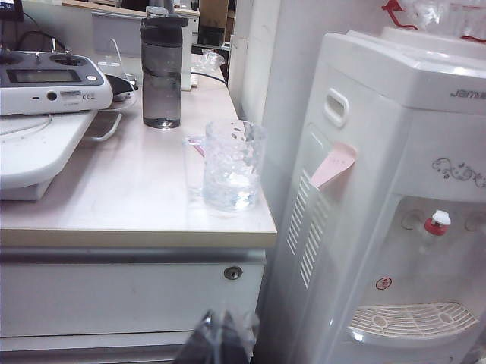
### Tell me how wide the smoky-grey bottle near (162, 72) is. Tell me briefly.
Best guess: 2.6 in.

### How distant is the white controller near (49, 80) from the smoky-grey bottle near (162, 72)? Tell me briefly.
Approximately 7.4 in.

### If you measured from the camera, would the smoky-grey bottle near (162, 72) or the white controller near (49, 80) be closer? Tell me briefly.
The white controller is closer to the camera.

### I'd like the distance from the camera to the mug near (231, 167). Tell me briefly.
Roughly 16.7 in from the viewpoint.

### wondering how long the smoky-grey bottle near (162, 72) is
Tell me briefly.
Approximately 7.6 in.

